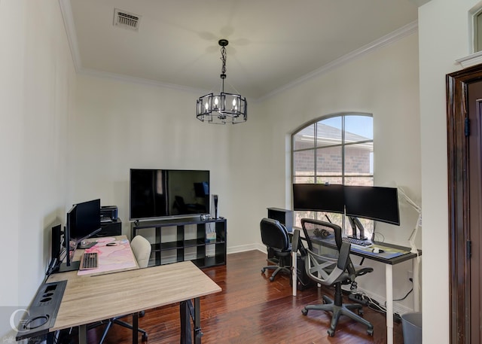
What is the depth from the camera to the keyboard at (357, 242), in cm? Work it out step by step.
Edge pixels: (342, 239), (372, 244)
Physical size parallel to the image plane ≈ 34.5 cm
Apparent size = sqrt((372 - 342)^2 + (244 - 239)^2) = 30 px
Focal length ≈ 250 px
Distance = focal length * physical size / apparent size = 250 * 34.5 / 30 = 287.5 cm
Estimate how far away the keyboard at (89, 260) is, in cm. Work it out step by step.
Edge pixels: (80, 261), (98, 261)
Physical size parallel to the image plane ≈ 15.5 cm
Apparent size = 98 - 80 = 18 px
Distance = focal length * physical size / apparent size = 250 * 15.5 / 18 = 215.3 cm
